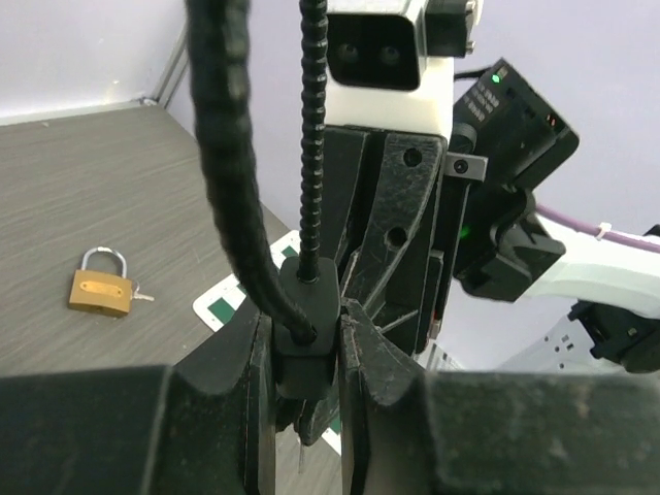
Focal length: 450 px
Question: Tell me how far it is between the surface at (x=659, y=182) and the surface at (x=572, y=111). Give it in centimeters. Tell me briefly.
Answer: 16.9 centimetres

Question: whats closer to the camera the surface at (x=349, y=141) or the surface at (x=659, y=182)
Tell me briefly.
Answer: The surface at (x=349, y=141).

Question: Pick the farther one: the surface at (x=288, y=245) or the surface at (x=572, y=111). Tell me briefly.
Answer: The surface at (x=288, y=245) is the more distant one.

